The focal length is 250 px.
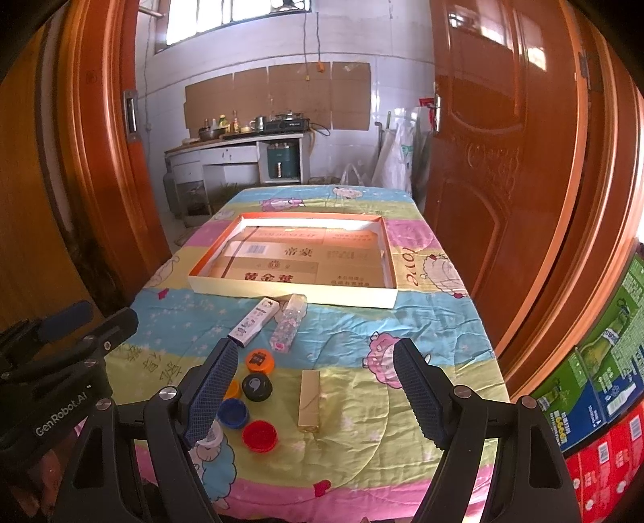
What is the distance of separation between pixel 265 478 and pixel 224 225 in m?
0.518

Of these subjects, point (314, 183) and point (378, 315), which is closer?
point (378, 315)

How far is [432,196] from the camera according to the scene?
3.455 feet

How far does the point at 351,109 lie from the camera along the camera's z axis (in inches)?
70.98

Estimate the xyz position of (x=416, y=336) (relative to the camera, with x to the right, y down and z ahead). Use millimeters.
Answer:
(121, 74, 280)

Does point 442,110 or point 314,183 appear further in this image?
point 314,183

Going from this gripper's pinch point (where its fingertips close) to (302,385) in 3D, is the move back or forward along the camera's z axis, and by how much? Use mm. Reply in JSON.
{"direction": "forward", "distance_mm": 101}

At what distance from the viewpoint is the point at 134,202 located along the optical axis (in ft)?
1.083

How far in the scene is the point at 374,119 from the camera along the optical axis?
6.024ft

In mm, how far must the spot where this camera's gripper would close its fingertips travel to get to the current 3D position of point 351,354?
149

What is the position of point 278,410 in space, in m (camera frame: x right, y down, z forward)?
(-0.038, 0.130, 0.212)

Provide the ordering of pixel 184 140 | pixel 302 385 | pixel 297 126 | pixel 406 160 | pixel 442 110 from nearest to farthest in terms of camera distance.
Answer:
1. pixel 302 385
2. pixel 442 110
3. pixel 406 160
4. pixel 297 126
5. pixel 184 140

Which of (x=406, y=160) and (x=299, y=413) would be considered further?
(x=406, y=160)

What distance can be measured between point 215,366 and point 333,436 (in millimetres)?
158

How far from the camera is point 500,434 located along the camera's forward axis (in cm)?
5.4

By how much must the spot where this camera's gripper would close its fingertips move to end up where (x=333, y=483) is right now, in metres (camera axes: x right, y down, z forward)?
(0.012, 0.137, 0.023)

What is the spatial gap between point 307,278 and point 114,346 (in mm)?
290

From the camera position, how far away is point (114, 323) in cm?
11.2

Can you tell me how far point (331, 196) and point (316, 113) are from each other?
1.678m

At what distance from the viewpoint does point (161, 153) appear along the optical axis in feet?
6.957

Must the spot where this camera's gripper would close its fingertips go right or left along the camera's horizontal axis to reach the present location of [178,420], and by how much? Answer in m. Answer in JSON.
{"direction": "left", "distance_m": 0.046}

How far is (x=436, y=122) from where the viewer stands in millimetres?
864

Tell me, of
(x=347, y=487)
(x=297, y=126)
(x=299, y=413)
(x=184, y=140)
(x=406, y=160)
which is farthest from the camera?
(x=184, y=140)

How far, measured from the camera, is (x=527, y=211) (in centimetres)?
42.1

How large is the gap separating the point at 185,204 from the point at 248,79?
1324mm

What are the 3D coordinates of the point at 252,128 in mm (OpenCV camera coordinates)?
(-582, -1329, 1905)

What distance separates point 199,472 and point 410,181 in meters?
1.708
